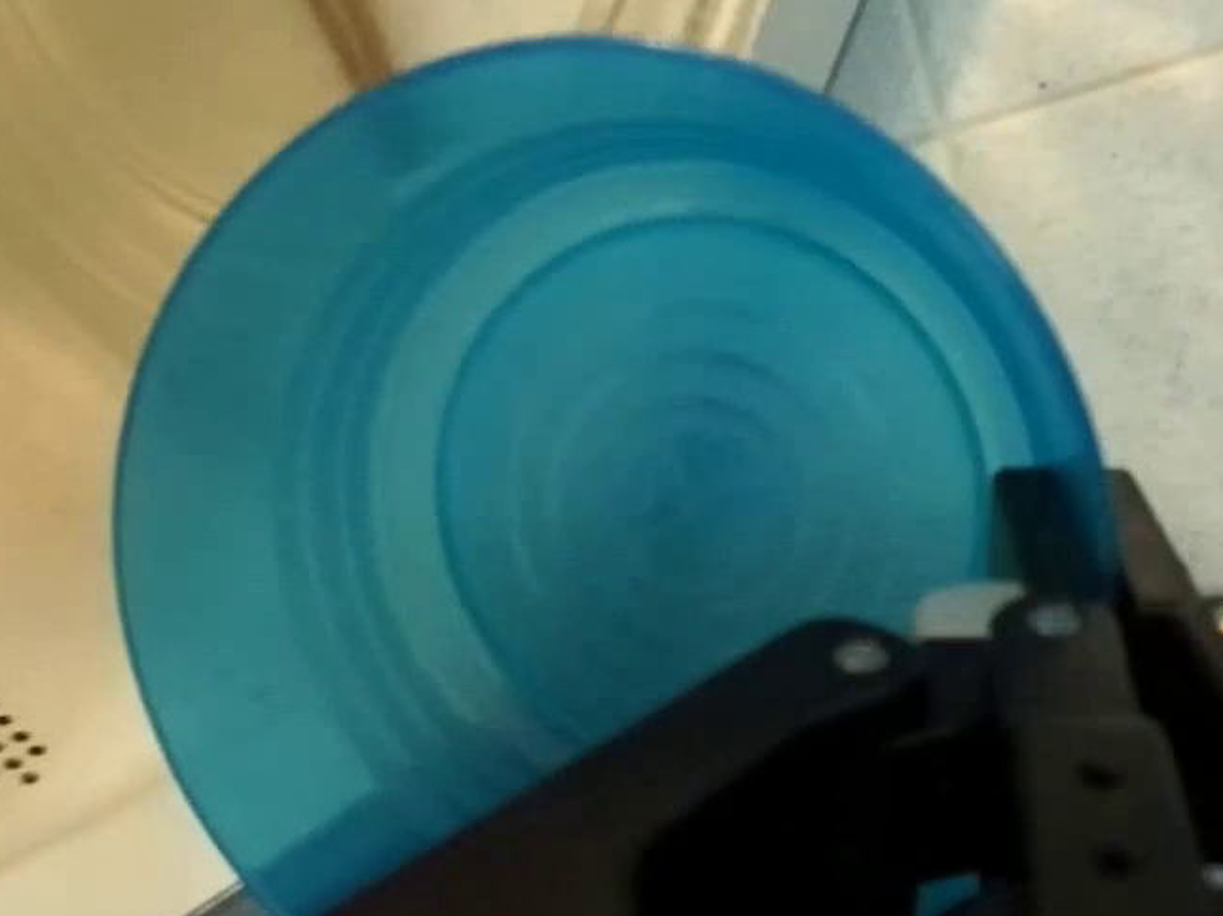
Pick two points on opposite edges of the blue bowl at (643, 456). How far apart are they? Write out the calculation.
Real span ≈ 11.1 cm
Edges: (121, 612), (960, 205)
Apparent span = √((960 - 121)² + (612 - 205)²) = 933 px
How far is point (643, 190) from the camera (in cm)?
16.8
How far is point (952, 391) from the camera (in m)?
0.174
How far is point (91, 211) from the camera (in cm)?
32.3
